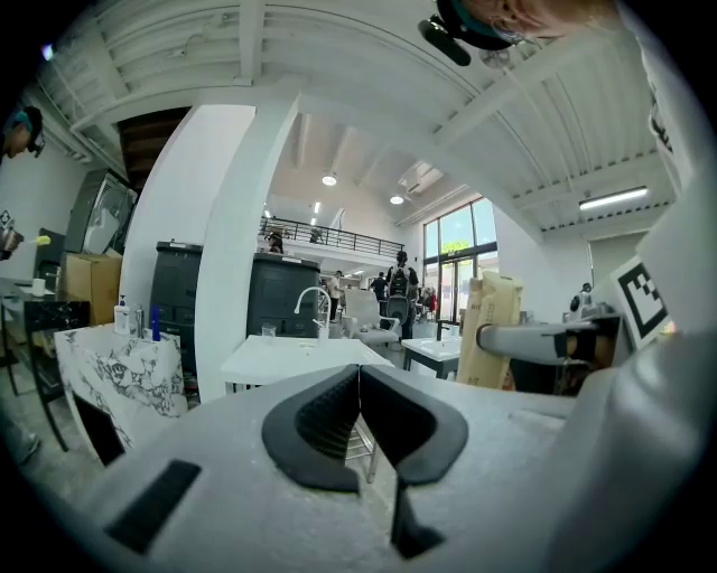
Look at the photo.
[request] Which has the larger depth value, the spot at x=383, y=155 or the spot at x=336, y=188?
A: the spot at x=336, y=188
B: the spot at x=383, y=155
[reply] A
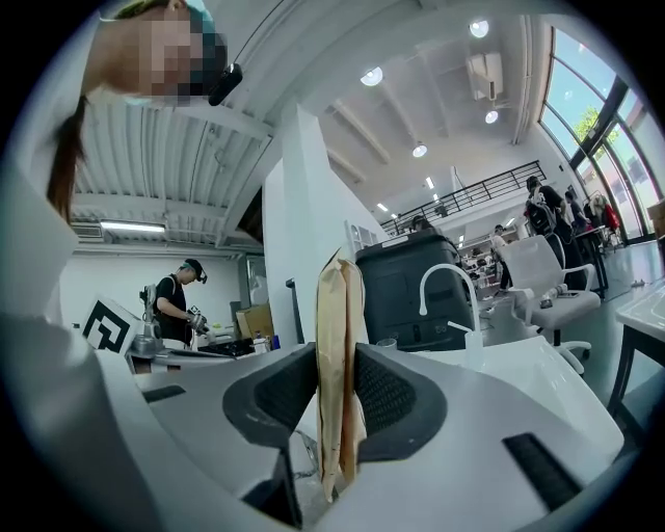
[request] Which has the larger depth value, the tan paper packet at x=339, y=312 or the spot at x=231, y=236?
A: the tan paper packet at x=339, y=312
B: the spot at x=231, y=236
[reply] B
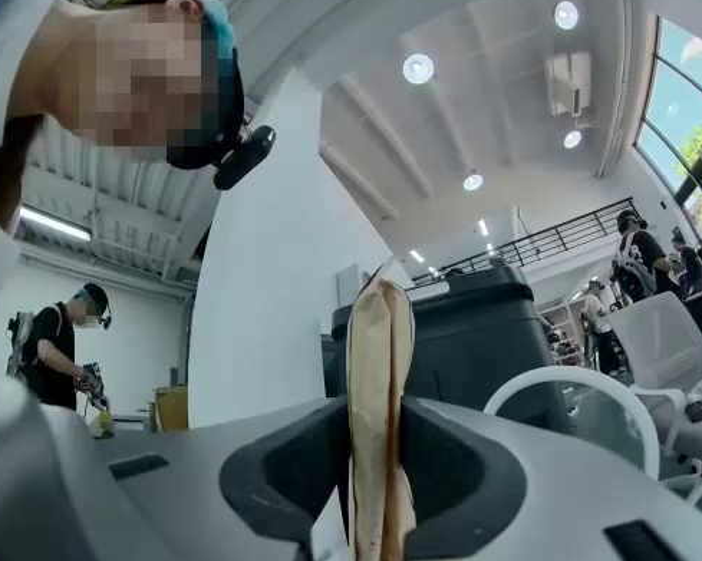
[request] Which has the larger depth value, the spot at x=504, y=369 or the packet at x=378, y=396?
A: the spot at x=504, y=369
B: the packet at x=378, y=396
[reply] A
